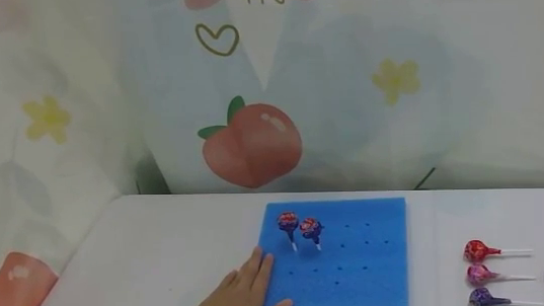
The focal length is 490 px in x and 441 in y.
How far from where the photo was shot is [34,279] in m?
0.648

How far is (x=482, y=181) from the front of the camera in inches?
27.47

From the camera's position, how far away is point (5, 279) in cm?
60.4

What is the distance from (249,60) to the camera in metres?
0.693

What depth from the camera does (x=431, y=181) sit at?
72.3 centimetres

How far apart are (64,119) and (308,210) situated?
355 millimetres

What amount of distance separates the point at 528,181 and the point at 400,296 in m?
0.301

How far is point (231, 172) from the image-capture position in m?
0.788

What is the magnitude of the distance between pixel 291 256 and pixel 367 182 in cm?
23.4

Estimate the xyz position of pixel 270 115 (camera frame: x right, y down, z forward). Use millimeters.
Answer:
(0, -60, 745)

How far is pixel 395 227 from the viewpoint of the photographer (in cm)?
60.6

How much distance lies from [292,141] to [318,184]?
100 mm

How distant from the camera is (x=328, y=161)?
77.3 cm

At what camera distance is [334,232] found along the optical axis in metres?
0.613

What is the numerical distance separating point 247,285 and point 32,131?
0.355 meters

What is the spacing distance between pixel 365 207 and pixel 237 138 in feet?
0.757

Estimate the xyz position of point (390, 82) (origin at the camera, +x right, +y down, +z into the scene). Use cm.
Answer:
(15.1, -10.0, 61.4)

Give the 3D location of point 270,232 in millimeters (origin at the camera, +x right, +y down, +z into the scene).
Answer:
(-2, 114, 639)
